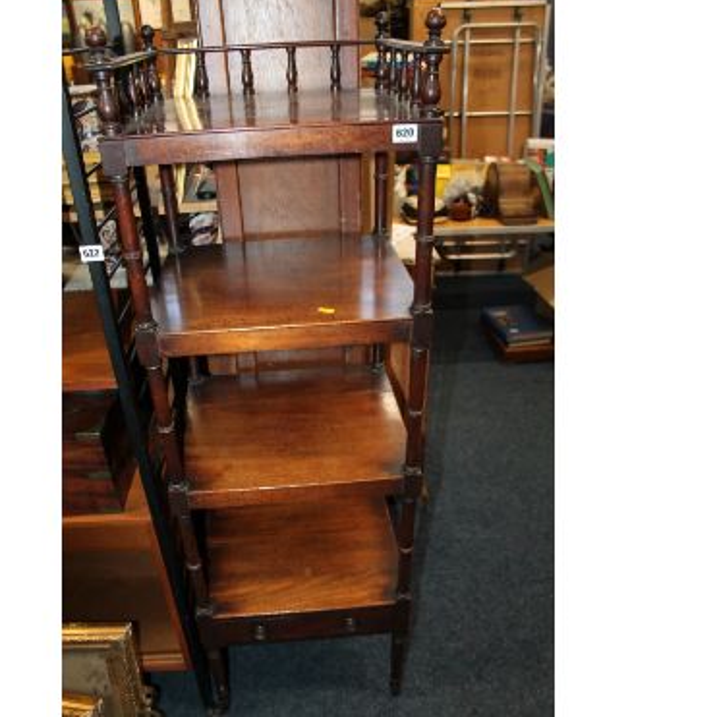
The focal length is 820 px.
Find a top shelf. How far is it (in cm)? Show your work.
Position in the image: (267, 113)
Opposite edges: (97, 109), (437, 93)
Size in the image = sqrt((437 - 97)**2 + (109 - 93)**2) = 340 px
Physical size ~ 47.7 cm
Distance from the camera = focal length * physical size / size in the image = 820 * 47.7 / 340 = 115.0 cm
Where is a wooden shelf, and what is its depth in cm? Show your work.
Position in the image: (267, 128)
Opposite edges: (101, 143), (437, 120)
Size in the image = sqrt((437 - 101)**2 + (143 - 120)**2) = 337 px
Physical size ~ 46.6 cm
Distance from the camera = focal length * physical size / size in the image = 820 * 46.6 / 337 = 113.4 cm
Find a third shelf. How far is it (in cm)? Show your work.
Position in the image: (292, 437)
Opposite edges: (184, 447), (402, 428)
Size in the image = sqrt((402 - 184)**2 + (447 - 428)**2) = 219 px
Physical size ~ 40.0 cm
Distance from the camera = focal length * physical size / size in the image = 820 * 40.0 / 219 = 149.8 cm
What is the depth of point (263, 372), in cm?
169.6
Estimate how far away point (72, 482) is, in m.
1.48
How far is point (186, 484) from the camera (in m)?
1.39
